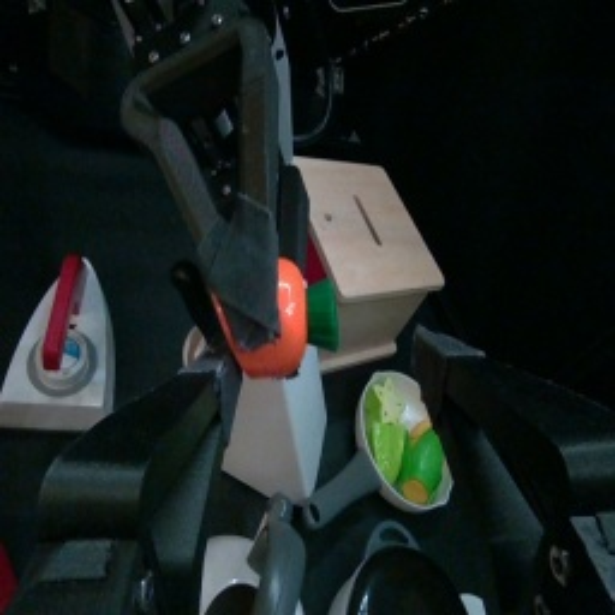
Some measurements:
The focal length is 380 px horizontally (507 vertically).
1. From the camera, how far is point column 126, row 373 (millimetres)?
Roughly 342 mm.
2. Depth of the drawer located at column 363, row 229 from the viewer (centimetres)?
That's 41.0 cm.
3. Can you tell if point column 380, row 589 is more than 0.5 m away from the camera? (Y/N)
N.
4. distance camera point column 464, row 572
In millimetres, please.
Point column 464, row 572 sits about 372 mm away.
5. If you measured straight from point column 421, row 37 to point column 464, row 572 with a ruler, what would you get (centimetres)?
~56.9 cm
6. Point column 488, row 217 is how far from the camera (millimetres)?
Point column 488, row 217 sits about 510 mm away.
